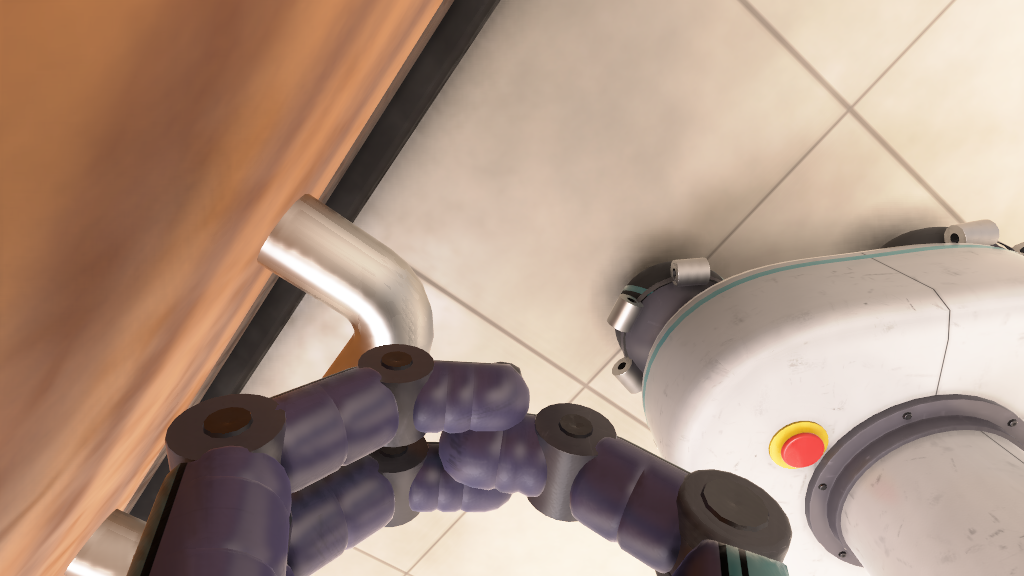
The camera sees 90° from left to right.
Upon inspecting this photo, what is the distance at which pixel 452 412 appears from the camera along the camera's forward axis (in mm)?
71

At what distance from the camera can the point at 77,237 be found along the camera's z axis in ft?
0.222

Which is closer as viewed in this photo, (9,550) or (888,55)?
(9,550)

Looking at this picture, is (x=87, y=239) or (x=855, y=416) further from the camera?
(x=855, y=416)

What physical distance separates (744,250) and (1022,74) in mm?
335

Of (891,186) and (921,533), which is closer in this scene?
(921,533)

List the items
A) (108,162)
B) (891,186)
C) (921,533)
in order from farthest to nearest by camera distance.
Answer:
1. (891,186)
2. (921,533)
3. (108,162)

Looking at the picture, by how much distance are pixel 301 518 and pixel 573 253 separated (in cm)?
57.7

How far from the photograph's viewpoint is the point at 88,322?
8.8cm

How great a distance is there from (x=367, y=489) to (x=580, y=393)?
0.657m

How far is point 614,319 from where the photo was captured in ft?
1.764

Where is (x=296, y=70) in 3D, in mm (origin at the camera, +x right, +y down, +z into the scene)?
(-42, -43, 101)

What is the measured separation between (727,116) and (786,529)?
0.591 m

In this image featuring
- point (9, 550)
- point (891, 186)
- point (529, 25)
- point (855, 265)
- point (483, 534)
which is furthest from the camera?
point (483, 534)

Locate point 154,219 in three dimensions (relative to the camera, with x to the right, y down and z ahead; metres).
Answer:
(-0.060, -0.011, 0.086)

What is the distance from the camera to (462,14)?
1.552 ft

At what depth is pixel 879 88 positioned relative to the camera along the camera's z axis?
0.561 meters

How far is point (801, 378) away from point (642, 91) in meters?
0.336

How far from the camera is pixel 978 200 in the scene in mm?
611

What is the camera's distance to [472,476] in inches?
2.85

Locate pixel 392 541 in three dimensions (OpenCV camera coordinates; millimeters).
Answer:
(-188, 399, 809)

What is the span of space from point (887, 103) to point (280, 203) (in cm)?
65.8

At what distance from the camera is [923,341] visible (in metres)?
0.386
